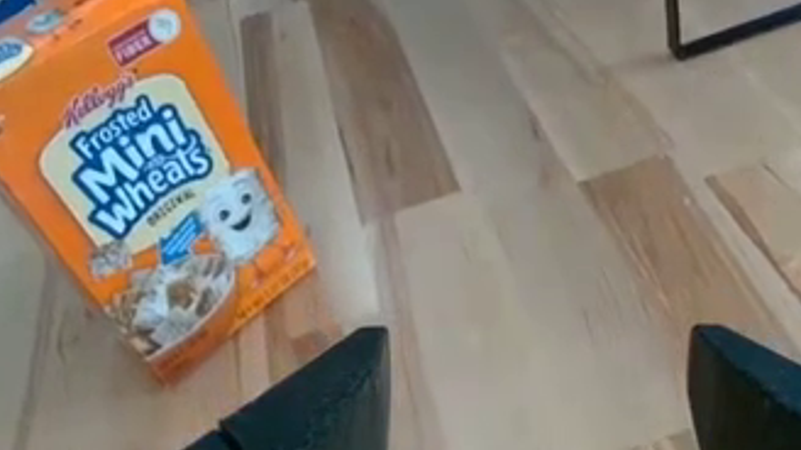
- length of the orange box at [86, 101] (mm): 126
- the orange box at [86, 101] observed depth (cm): 23.2
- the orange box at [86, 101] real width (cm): 7.2
